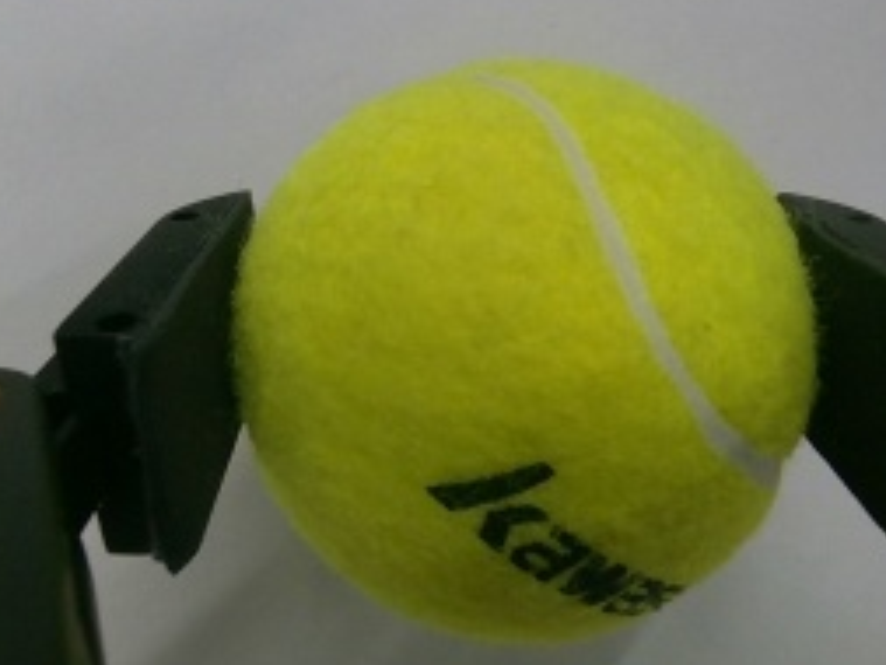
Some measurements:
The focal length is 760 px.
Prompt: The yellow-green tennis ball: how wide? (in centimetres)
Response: 6.6

